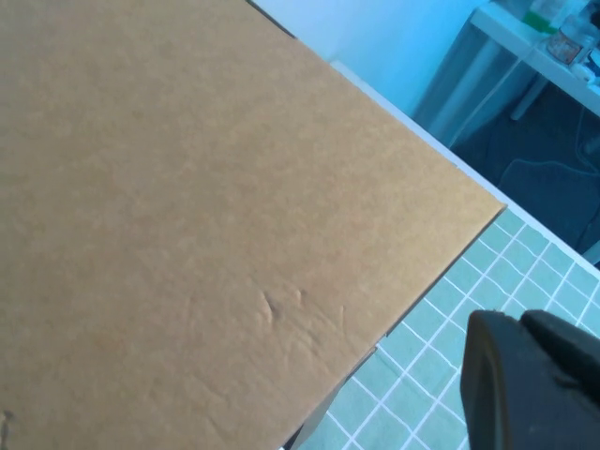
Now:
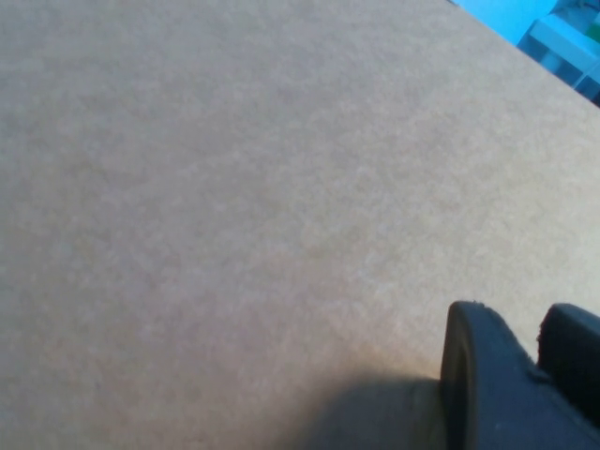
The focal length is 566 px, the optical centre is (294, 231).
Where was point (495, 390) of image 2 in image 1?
on the gripper
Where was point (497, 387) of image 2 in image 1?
on the gripper
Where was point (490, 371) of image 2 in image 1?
on the gripper
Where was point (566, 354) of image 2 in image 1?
on the gripper
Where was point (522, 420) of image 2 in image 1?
on the gripper
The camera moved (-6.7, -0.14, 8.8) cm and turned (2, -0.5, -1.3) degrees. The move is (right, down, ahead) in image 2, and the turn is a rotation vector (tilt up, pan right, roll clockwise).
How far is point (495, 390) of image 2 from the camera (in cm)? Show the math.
Match in image 1: it moves with the camera, so can't triangulate
Estimated depth ~ 7.3 cm
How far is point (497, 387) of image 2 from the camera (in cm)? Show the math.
Match in image 1: it moves with the camera, so can't triangulate
Estimated depth ~ 7.3 cm
